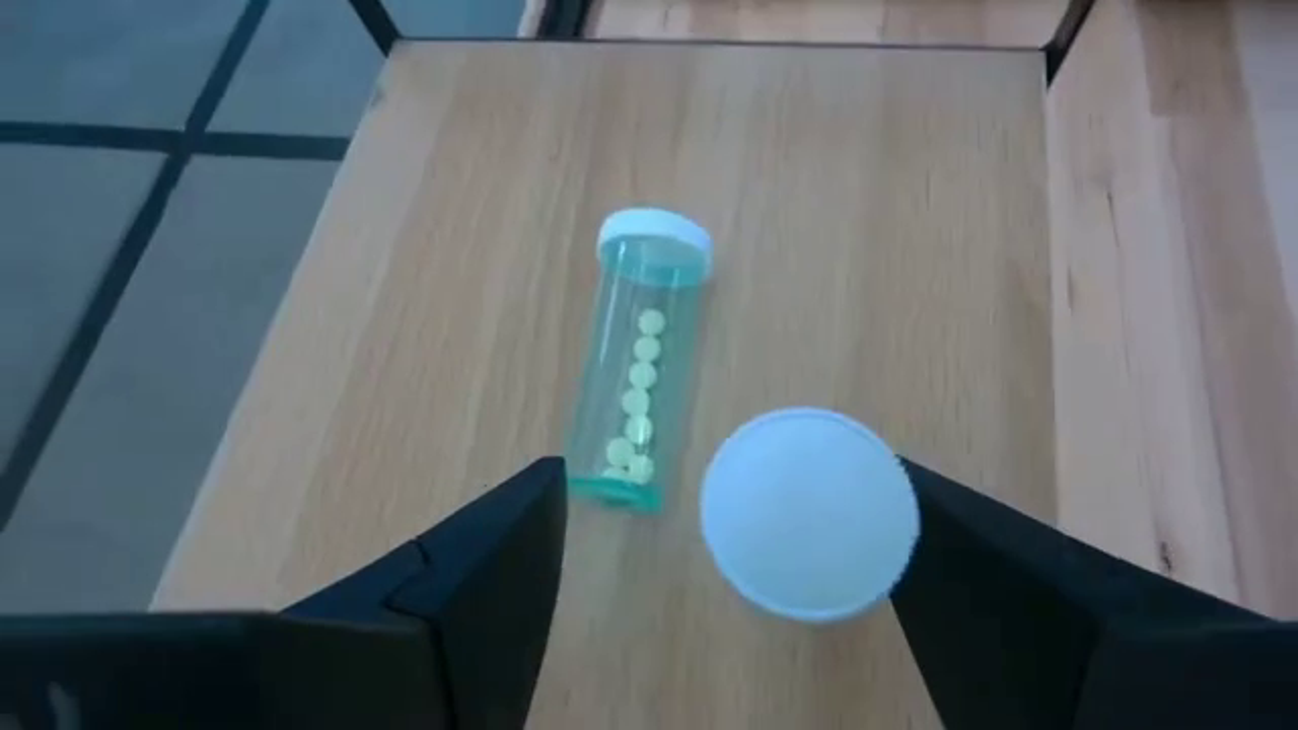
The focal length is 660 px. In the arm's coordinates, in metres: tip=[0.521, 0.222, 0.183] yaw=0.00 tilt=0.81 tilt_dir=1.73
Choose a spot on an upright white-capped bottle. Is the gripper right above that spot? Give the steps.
Upright white-capped bottle: at (810, 514)
Spot straight below the gripper: (716, 485)
Offset right in the image ≈ 0.013 m
Offset up in the image ≈ -0.011 m
Image right, in the arm's axes = (cos(yaw), sin(yaw)) = (cos(0.00), sin(0.00)) = (1.000, 0.000)
Image up, in the arm's axes = (-sin(yaw), cos(yaw)) = (0.000, 1.000)
Move = offset right × image right + offset up × image up = 0.013 × (1.000, 0.000) + (-0.011) × (0.000, 1.000) = (0.013, -0.011) m
New position = tip + move = (0.521, 0.222) + (0.013, -0.011) = (0.534, 0.211) m
Length of the move = √(0.013² + (-0.011)²) = 0.017 m
Lined up (within 0.02 m)? 0.017 < 0.02, so yes
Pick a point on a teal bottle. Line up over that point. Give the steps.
Teal bottle: at (639, 366)
Spot straight below the gripper: (716, 485)
Offset right in the image ≈ -0.018 m
Offset up in the image ≈ 0.034 m
Image right, in the arm's axes = (cos(yaw), sin(yaw)) = (cos(0.00), sin(0.00)) = (1.000, 0.000)
Image up, in the arm's axes = (-sin(yaw), cos(yaw)) = (0.000, 1.000)
Move = offset right × image right + offset up × image up = -0.018 × (1.000, 0.000) + 0.034 × (0.000, 1.000) = (-0.018, 0.034) m
New position = tip + move = (0.521, 0.222) + (-0.018, 0.034) = (0.503, 0.256) m
Length of the move = √((-0.018)² + 0.034²) = 0.038 m
Lined up to begin with (within 0.02 m)? 0.038 ≥ 0.02, so no
